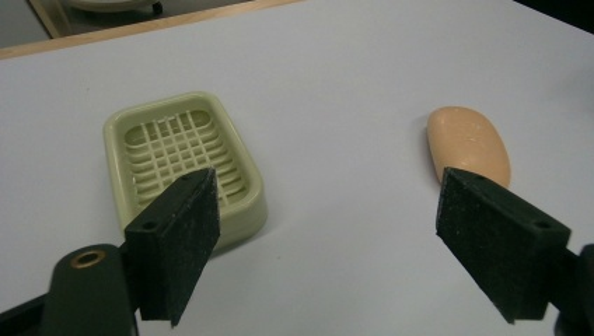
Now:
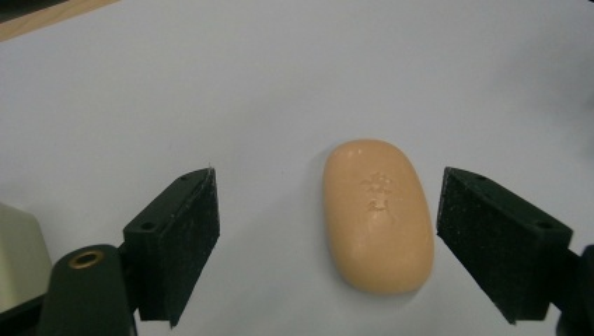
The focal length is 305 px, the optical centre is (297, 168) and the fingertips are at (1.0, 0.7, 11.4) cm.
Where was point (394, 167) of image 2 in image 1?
[480, 123]
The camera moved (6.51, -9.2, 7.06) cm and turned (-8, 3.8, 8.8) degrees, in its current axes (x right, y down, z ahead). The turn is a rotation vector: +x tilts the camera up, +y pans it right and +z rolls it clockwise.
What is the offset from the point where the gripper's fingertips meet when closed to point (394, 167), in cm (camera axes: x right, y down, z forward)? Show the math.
In image 1: (480, 123)
Lens distortion: small
With the camera's turn undone = (480, 123) rotated by (8, -3.8, -8.8) degrees = (447, 55)
Disparity in y = 55 - 167 = -112 px
Pixels from centre = 55 - 168 = -113 px
Depth = (focal length · move down - pixels from centre · move ahead) / disparity = (305 · (-9.2) - (-113) · 7.06) / (-112) = (-2806 - (-797.78)) / (-112) = -2008.22 / (-112) = 17.9 cm
Right of the camera = (x - centre x) · depth / focal length = (394 - 297) · 17.9 / 305 = 5.7 cm
Down from the camera = (y - centre y) · depth / focal length = (167 - 168) · 17.9 / 305 = -0.1 cm
Offset = (right, down, depth) - fingertips = (5.7, -0.1, 17.9) - (1.0, 0.7, 11.4) = (4.7, -0.8, 6.5) cm
Between the fingers? no
